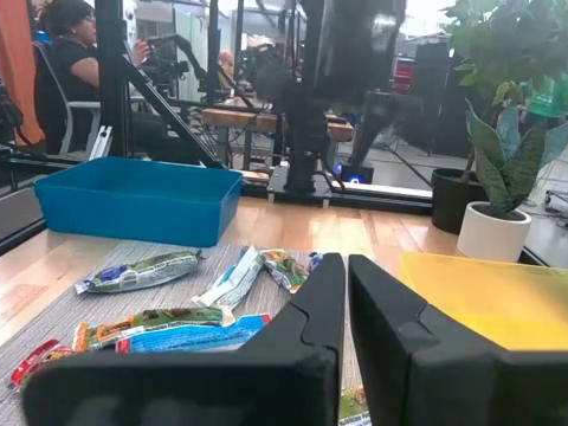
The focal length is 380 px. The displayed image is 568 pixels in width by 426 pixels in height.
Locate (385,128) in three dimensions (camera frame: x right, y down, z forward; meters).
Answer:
(0.118, -0.098, 0.438)

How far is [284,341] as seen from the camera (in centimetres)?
6.1

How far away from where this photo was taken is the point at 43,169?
81.4cm

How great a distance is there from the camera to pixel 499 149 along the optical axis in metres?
0.53

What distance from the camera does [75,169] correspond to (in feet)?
2.00

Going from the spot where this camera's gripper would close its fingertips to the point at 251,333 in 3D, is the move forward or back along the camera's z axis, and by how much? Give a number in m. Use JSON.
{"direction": "forward", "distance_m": 0.228}

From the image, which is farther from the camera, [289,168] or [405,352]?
[289,168]

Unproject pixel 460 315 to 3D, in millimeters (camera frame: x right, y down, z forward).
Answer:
(203, 117, 424)

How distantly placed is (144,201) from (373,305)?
0.48m

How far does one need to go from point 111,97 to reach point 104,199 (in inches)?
12.16

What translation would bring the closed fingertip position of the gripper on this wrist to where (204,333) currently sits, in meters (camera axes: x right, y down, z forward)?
(-0.085, 0.081, 0.217)

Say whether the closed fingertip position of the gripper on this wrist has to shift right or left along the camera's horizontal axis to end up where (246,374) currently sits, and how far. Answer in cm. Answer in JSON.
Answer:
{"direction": "left", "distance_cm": 2.2}

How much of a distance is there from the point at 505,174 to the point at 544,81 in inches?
6.52

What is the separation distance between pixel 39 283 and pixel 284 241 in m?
0.30

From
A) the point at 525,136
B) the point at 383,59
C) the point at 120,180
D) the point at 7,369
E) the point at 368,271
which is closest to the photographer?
the point at 368,271

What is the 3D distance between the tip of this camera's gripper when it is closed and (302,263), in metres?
0.41

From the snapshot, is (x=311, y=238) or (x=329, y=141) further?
(x=329, y=141)

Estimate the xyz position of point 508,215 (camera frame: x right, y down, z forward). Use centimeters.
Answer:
(35.5, 0.5, 58.0)

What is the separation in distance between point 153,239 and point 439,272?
1.227ft

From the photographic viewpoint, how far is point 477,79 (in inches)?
23.13

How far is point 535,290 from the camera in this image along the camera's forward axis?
1.364 ft

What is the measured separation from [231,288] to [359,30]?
0.995 ft

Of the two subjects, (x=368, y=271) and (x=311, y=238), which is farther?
(x=311, y=238)

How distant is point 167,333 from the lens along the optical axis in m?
0.32

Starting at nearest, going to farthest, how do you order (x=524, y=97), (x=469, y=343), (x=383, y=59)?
(x=469, y=343) → (x=383, y=59) → (x=524, y=97)

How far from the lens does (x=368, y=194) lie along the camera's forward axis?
2.604 feet

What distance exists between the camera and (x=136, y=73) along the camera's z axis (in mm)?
731
